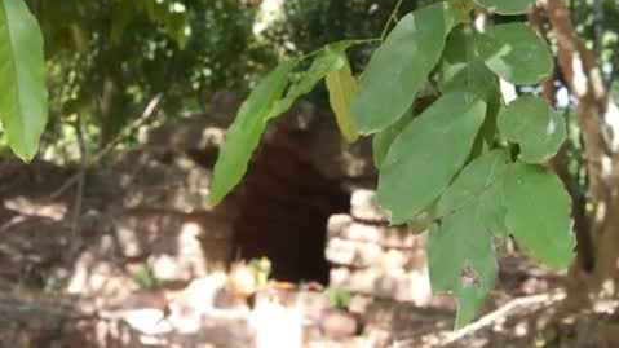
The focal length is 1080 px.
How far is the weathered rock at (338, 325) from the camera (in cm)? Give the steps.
Opposite edges: (320, 324), (361, 324)
Physical size ≈ 26.0 cm
Size in the image = 361 - 320 = 41 px
Distance = focal length × physical size / size in the image = 1080 × 26.0 / 41 = 684.9 cm
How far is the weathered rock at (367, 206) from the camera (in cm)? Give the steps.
Opposite edges: (350, 214), (387, 214)
Physical size ≈ 24.8 cm
Size in the image = 387 - 350 = 37 px
Distance = focal length × physical size / size in the image = 1080 × 24.8 / 37 = 723.9 cm
